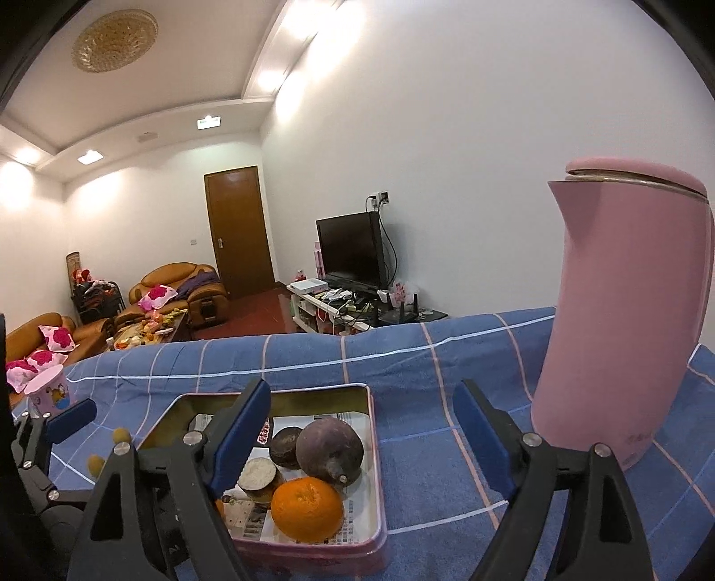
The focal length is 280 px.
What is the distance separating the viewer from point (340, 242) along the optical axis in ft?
5.989

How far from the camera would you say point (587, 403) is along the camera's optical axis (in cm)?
12.9

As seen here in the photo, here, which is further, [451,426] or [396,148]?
[396,148]

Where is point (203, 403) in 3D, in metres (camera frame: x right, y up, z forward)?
(-0.161, -0.099, 0.238)

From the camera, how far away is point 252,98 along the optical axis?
2.605 m

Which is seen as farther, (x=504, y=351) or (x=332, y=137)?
(x=332, y=137)

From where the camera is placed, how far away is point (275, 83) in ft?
7.865

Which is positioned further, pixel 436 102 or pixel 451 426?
pixel 436 102

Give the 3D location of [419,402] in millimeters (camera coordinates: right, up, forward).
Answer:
(56, -90, 246)

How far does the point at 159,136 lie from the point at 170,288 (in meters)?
2.323

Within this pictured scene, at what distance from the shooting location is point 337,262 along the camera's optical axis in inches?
76.23

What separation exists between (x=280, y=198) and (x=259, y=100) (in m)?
1.461

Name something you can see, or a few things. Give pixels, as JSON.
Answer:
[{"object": "tall pink kettle", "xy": [625, 313]}]

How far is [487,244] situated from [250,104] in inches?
141.16

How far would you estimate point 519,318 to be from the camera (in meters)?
0.276

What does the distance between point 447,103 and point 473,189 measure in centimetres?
43.6

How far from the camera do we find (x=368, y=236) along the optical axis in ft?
5.009

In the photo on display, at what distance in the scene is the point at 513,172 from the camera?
0.833m
